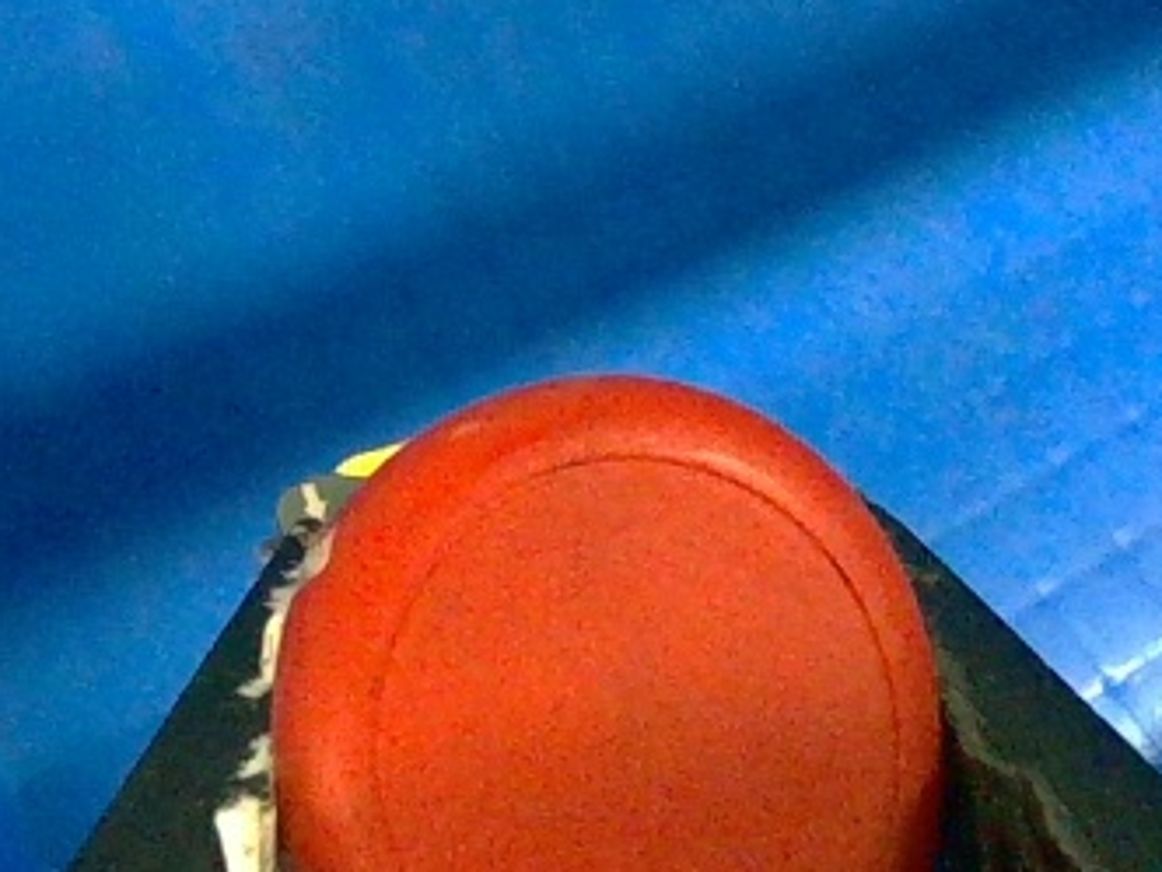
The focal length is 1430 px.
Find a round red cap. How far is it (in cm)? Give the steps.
Pixel: (614, 737)
Edges: (274, 716), (936, 716)
Size in the image = 936 - 274 = 662 px
Physical size ≈ 3.6 cm
Depth = focal length * physical size / size in the image = 1430 * 3.6 / 662 = 7.8 cm
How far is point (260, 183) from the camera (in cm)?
31.4
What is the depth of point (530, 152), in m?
0.33
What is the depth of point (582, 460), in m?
0.08
